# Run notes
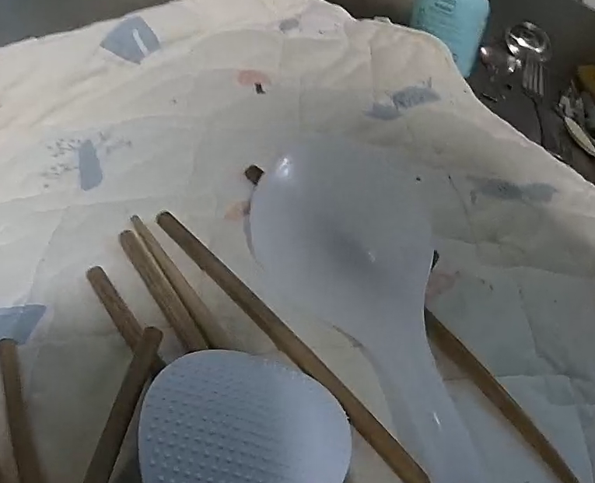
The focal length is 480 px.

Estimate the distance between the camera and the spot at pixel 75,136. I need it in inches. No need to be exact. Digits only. 11
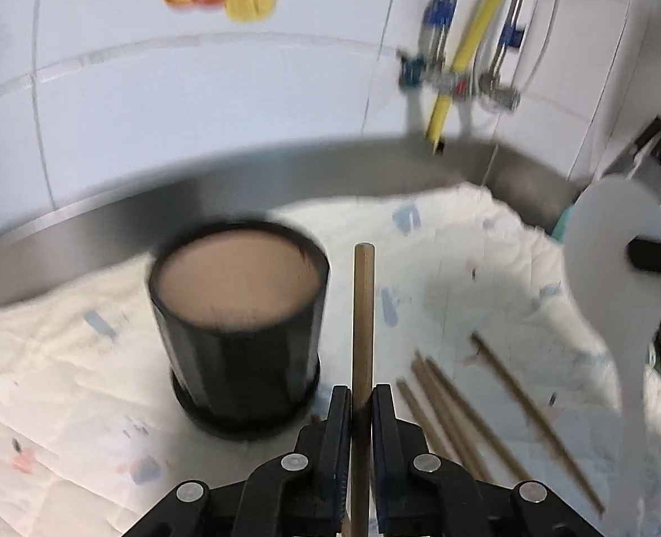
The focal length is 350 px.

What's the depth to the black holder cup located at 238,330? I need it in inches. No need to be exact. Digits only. 6
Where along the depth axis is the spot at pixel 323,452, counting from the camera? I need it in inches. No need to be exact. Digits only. 3
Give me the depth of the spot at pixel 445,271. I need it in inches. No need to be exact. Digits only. 15
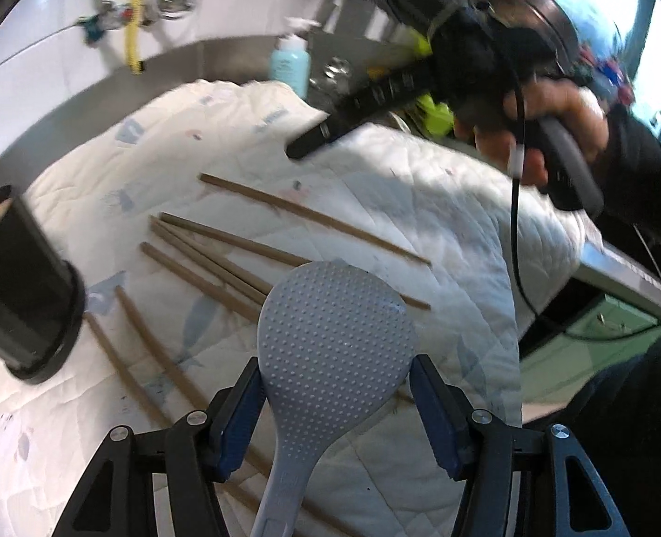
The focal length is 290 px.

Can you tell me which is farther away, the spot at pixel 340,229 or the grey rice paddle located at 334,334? spot at pixel 340,229
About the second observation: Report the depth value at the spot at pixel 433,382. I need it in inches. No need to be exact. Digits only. 10
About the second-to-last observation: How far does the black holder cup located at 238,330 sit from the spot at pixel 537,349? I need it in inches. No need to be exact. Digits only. 12
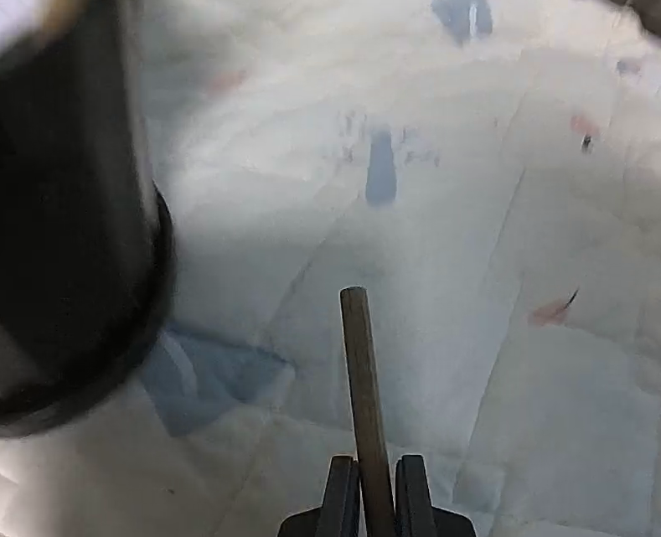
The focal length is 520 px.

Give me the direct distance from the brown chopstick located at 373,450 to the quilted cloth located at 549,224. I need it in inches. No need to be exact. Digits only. 6
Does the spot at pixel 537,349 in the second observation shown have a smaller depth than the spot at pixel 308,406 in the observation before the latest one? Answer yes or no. no
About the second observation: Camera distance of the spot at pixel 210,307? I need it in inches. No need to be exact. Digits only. 8
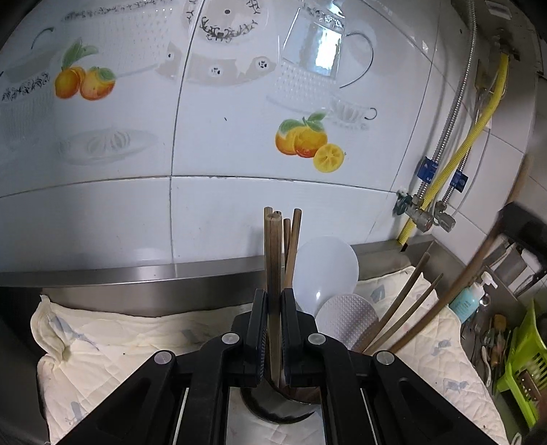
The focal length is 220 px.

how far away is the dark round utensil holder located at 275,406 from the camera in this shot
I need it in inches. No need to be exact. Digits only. 7
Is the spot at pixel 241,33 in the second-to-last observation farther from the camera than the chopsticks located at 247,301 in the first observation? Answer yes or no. yes
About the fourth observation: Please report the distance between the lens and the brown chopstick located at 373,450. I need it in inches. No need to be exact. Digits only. 5
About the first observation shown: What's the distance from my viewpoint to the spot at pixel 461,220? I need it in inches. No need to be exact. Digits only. 10
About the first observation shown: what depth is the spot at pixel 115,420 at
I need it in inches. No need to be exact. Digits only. 6
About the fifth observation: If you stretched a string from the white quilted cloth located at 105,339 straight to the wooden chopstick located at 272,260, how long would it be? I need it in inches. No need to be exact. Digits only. 11
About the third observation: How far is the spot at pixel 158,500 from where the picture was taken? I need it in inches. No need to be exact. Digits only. 4
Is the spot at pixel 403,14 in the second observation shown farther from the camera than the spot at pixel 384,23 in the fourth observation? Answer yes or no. yes
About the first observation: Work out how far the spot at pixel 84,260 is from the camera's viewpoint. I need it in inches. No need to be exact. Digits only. 8
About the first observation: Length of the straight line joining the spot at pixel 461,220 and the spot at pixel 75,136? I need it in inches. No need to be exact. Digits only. 9
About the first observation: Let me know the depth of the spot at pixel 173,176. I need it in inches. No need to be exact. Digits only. 10
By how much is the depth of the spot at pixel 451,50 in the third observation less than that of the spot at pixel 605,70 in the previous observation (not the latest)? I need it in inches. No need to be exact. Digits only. 8
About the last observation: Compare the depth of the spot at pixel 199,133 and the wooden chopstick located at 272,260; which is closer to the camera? wooden chopstick located at 272,260
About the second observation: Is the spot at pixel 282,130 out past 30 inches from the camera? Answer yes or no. no
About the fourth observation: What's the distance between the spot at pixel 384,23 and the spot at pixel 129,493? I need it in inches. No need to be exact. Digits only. 10
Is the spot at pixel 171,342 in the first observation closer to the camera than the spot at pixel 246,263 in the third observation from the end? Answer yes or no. yes
